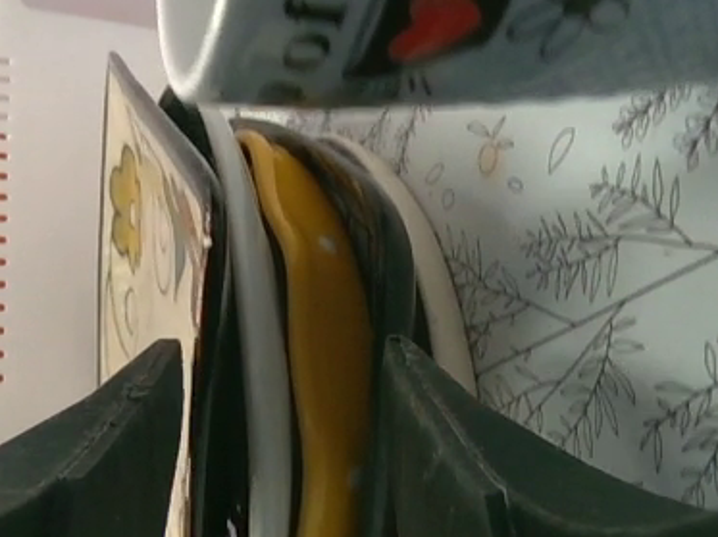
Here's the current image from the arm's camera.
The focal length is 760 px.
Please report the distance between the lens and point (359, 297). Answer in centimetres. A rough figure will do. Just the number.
19
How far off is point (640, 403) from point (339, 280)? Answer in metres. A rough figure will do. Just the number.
0.07
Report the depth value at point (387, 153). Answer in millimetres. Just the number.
249
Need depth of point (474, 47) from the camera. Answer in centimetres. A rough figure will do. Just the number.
8
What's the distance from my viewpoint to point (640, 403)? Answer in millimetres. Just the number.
145
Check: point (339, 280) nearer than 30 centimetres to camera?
yes
